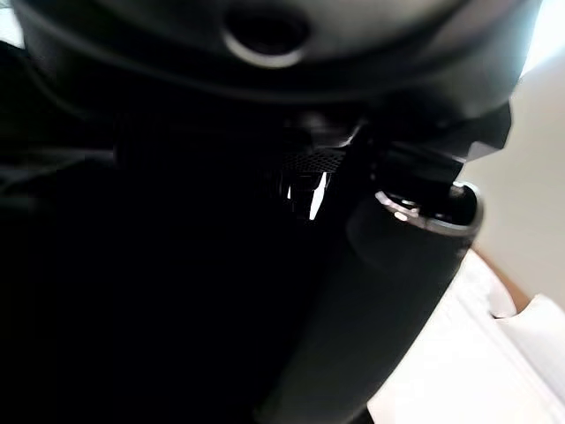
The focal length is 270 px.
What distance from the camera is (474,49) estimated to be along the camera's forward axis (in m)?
0.052

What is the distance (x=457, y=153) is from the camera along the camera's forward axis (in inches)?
2.75

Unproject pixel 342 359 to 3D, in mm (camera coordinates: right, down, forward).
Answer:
(14, 41, 80)

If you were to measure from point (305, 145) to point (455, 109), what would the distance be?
37 mm

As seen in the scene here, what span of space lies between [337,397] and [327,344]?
23mm

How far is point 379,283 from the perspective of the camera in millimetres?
70

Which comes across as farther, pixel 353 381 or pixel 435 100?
pixel 353 381

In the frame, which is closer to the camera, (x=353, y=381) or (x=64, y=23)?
(x=64, y=23)

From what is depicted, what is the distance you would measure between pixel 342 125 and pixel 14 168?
8.1 cm

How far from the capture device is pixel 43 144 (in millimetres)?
65

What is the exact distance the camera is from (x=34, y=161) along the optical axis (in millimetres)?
65

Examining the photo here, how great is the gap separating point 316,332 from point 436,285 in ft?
0.116

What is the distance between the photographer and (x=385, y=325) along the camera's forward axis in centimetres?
7.7

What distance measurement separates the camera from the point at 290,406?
8.2cm

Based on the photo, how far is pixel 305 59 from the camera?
2.09 inches

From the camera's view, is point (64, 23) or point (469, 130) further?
point (469, 130)

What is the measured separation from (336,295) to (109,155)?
0.225 ft

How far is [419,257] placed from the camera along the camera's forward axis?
0.068 metres

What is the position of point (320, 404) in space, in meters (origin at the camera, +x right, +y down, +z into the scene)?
(0.008, 0.058, 0.085)

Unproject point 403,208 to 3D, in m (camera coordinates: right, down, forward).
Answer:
(0.026, -0.003, 0.065)
